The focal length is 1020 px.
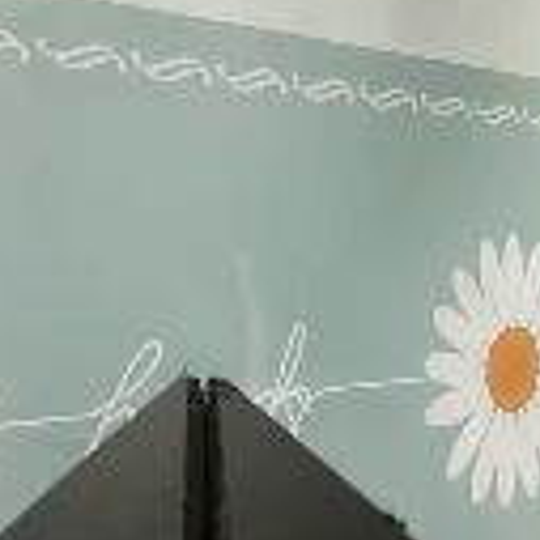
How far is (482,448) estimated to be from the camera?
1.485ft

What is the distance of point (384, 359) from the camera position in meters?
0.413

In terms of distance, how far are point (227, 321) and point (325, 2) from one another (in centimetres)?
12.8

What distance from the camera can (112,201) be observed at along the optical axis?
1.085ft

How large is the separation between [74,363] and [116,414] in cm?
2.3

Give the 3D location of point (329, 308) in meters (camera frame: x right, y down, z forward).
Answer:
(0.023, 0.015, 0.393)

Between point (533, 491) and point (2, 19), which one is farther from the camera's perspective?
point (533, 491)

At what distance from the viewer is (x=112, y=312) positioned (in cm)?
33.1

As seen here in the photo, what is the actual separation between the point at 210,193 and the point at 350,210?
0.223 feet

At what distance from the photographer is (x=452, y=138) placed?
43.7 cm

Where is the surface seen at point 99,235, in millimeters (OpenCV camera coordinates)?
(-55, -11, 328)

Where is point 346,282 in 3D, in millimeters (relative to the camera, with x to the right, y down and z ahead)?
(30, 5, 399)

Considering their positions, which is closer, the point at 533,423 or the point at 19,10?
the point at 19,10

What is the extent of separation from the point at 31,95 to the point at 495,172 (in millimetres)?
224

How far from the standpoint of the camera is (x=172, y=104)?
345mm

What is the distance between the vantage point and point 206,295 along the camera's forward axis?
1.165 ft

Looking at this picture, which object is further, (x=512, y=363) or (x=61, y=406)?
(x=512, y=363)

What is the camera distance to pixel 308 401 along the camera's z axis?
0.387 meters

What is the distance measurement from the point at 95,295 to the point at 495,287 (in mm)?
202

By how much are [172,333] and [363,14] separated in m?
0.151

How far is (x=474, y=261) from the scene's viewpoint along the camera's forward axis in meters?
0.446
